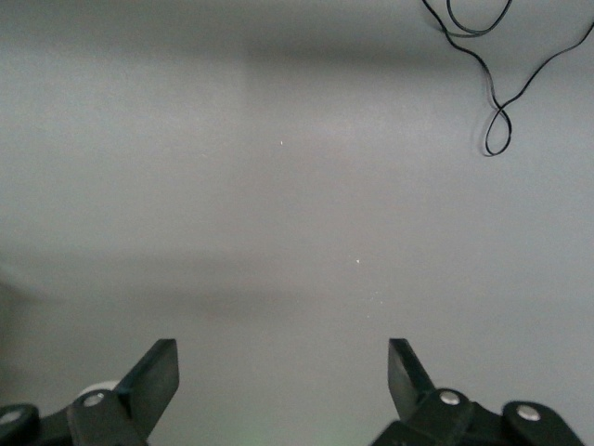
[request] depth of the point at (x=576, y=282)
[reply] 0.614 metres
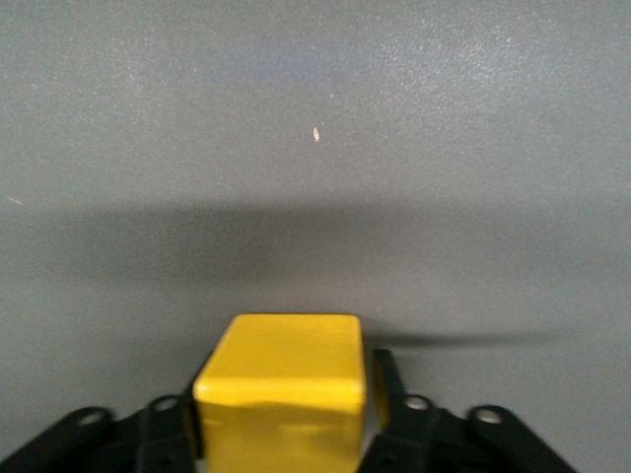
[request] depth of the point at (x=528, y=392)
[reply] 0.160 metres
